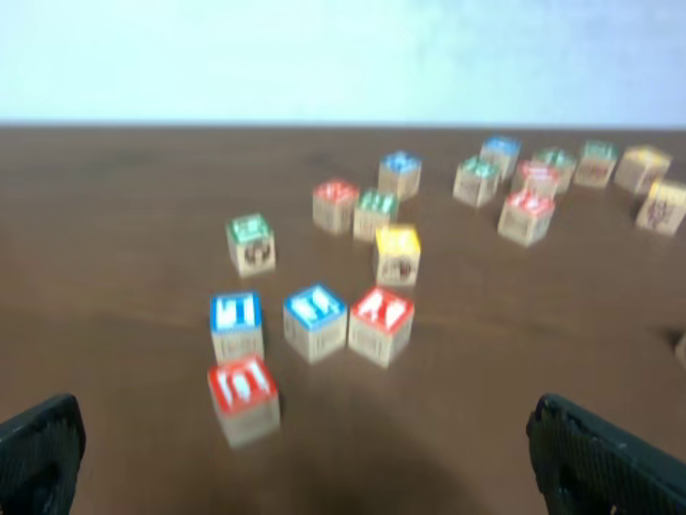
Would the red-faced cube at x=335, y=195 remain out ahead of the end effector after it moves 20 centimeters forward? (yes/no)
yes
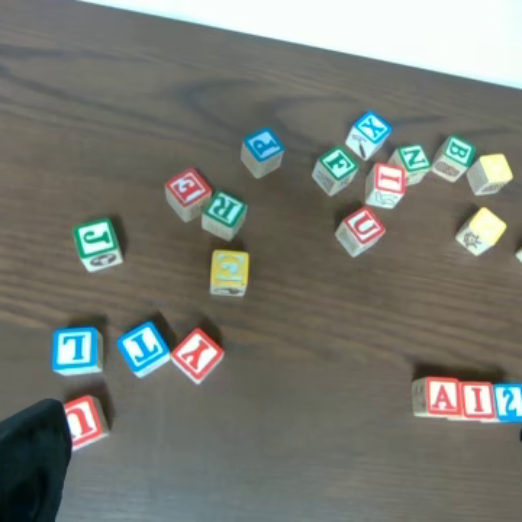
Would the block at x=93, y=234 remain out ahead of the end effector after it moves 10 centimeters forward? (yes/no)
yes
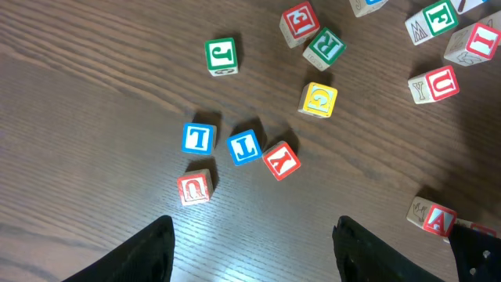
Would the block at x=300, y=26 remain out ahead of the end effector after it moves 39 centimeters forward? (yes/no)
no
